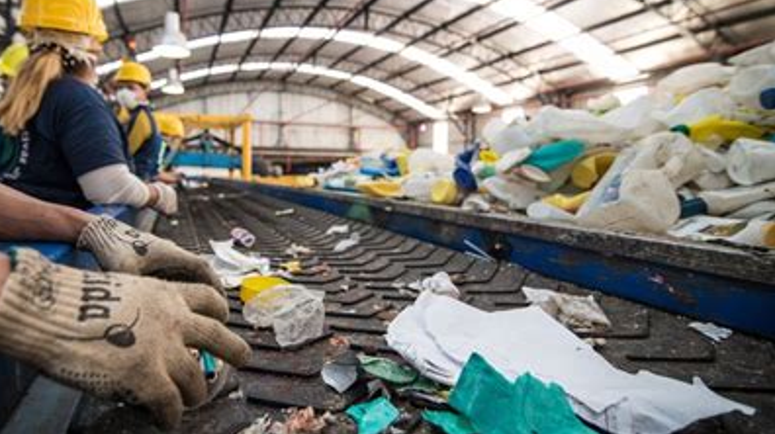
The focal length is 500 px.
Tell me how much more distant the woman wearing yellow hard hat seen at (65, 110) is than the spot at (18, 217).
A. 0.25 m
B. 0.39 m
B
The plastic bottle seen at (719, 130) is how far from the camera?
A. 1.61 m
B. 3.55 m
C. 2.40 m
A
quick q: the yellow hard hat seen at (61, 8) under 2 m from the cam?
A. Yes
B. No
A
